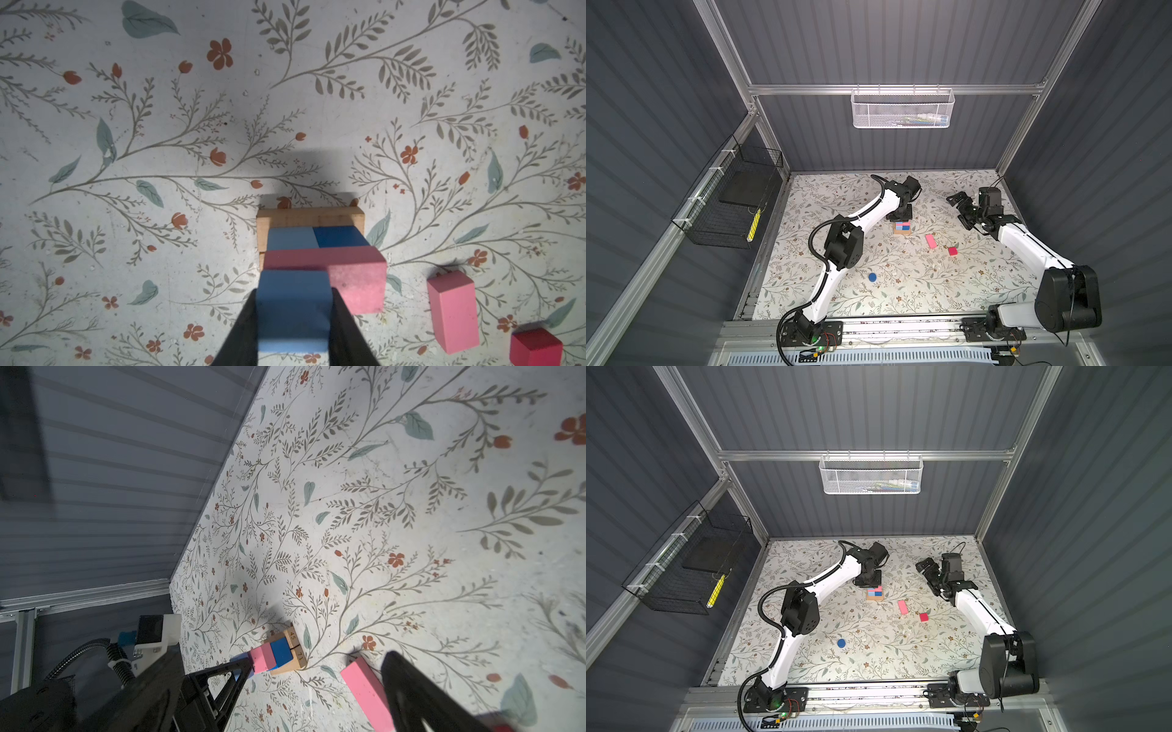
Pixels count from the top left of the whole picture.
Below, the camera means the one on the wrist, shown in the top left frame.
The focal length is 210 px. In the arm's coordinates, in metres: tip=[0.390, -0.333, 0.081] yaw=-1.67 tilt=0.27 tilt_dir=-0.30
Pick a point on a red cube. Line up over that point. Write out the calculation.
Red cube: pixel (536, 347)
Spot straight below the gripper: (291, 302)
Error right in the image: about 0.217 m
Error up in the image: about -0.098 m
Image right, in the arm's axes = (cos(yaw), sin(yaw)) = (cos(-1.67), sin(-1.67)) = (-0.099, -0.995)
Image up, in the arm's axes = (-sin(yaw), cos(yaw)) = (0.995, -0.099)
Move = error right * image right + error up * image up = 0.217 * (-0.099, -0.995) + (-0.098) * (0.995, -0.099) = (-0.119, -0.206) m
New position = tip + move = (0.390, -0.333) + (-0.119, -0.206) = (0.271, -0.539) m
Distance to move = sqrt((-0.119)^2 + (-0.206)^2) = 0.238 m
Lined up to begin with (within 0.02 m)? 0.238 >= 0.02, so no
